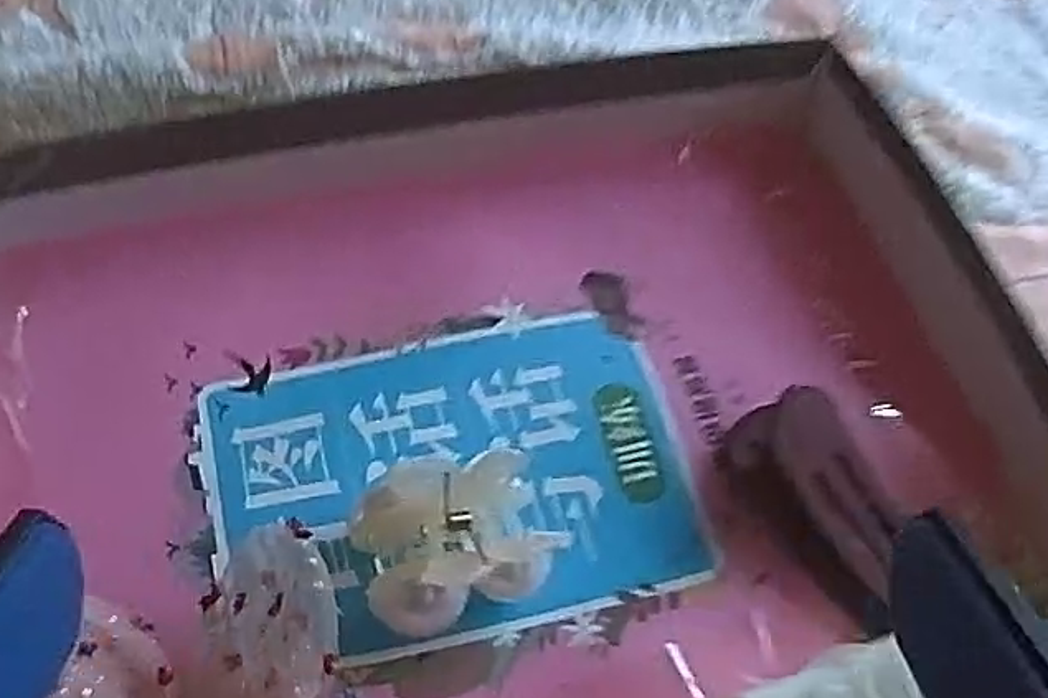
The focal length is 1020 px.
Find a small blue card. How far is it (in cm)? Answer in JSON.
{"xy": [301, 444], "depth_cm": 25.9}
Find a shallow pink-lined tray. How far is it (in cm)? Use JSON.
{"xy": [741, 205], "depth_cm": 32.1}
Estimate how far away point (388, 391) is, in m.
0.270
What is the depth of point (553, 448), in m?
0.262
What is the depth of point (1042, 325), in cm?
30.0
